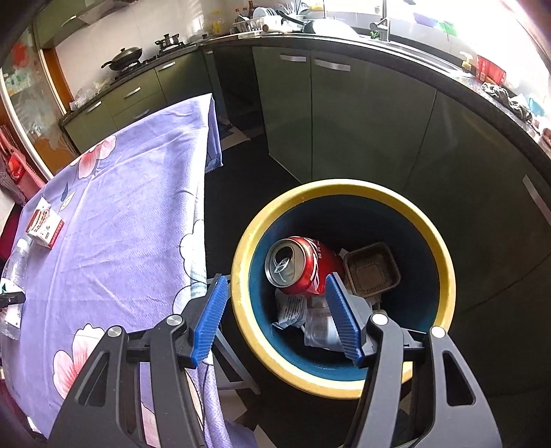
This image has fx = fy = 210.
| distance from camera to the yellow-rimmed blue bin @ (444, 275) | 16.8 centimeters |
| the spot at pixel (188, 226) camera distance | 17.2 centimeters |
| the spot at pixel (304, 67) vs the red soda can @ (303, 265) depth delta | 29.1 centimeters |
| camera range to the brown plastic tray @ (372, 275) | 27.4 centimeters |
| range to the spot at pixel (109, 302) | 13.7 centimeters |
